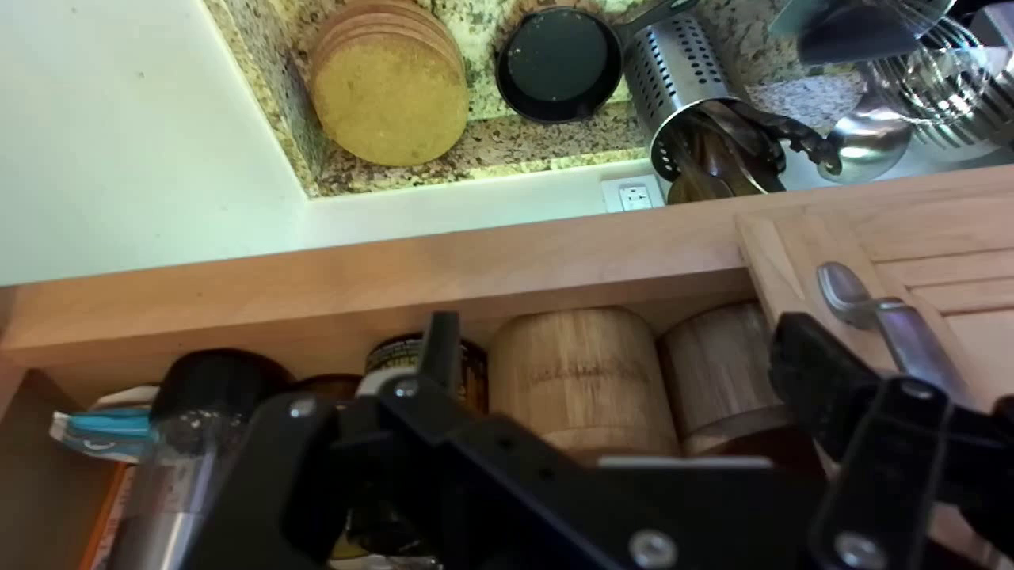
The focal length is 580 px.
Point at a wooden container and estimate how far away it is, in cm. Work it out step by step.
Pixel: (575, 374)
Edge pixels: (489, 393), (661, 379)
Span in the image = √((661 - 489)² + (393 - 379)²) = 173 px
True span ≈ 7.9 cm
Distance from the camera = focal length × true span / span in the image = 580 × 7.9 / 173 = 26.5 cm
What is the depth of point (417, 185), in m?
0.760
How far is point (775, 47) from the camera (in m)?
0.741
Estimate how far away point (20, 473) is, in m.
0.274
